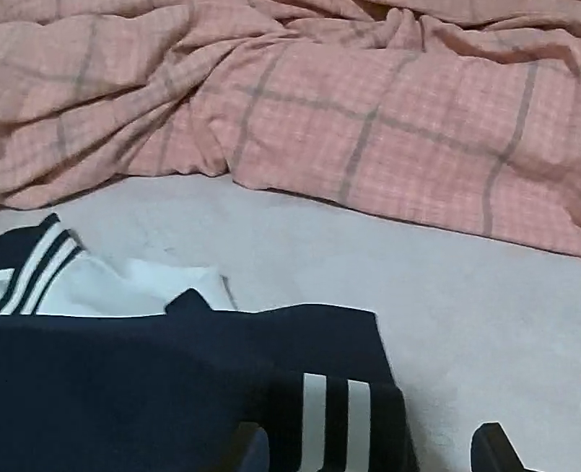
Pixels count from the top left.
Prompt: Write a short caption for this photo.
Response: Folded clothing beside a checked blanket

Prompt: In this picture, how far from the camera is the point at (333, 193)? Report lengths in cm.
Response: About 35.2 cm.

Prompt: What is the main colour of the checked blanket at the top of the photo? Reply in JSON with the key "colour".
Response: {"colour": "pink"}

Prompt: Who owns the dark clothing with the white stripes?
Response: I can't tell from the photo who owns the dark clothing.

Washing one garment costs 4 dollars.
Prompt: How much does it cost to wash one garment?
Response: It costs 4 dollars to wash one garment.

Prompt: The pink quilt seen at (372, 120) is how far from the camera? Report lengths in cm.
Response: About 34.2 cm.

